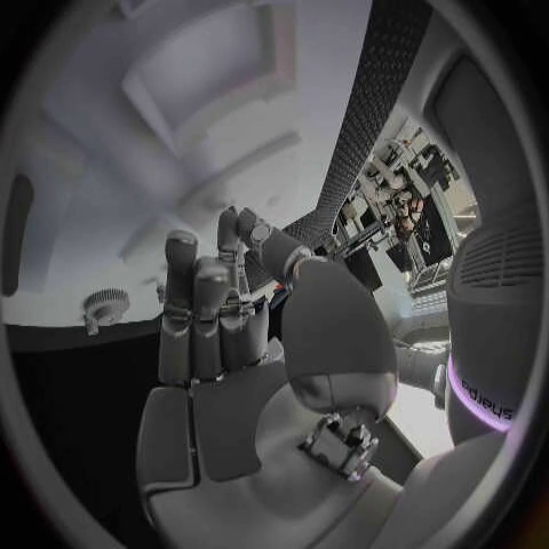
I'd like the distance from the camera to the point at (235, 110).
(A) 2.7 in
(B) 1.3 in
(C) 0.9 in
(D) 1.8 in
A
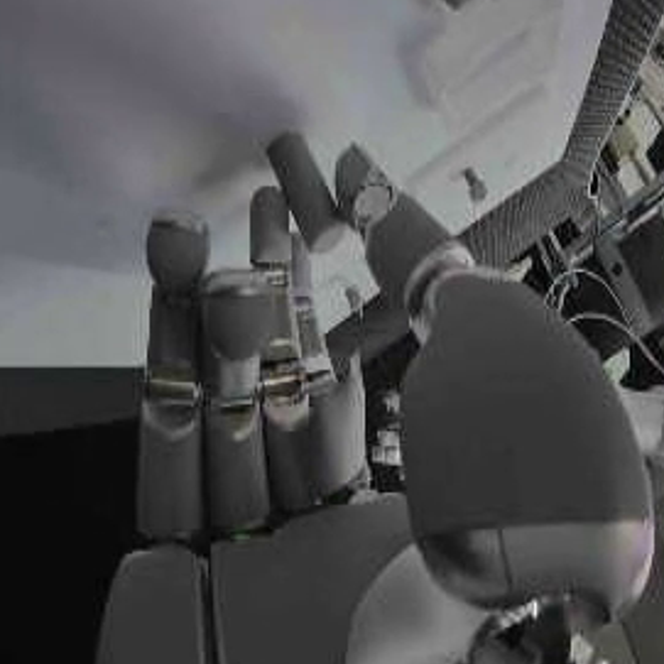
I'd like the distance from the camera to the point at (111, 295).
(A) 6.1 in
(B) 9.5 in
A
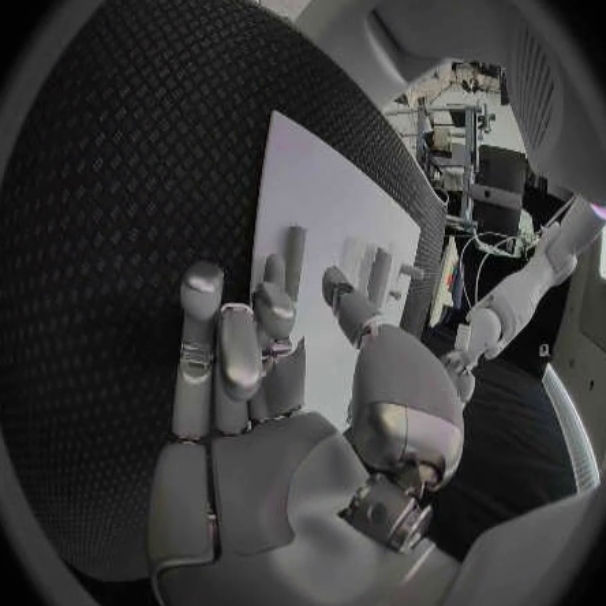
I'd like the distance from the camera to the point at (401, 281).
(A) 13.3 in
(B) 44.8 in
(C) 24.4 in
A
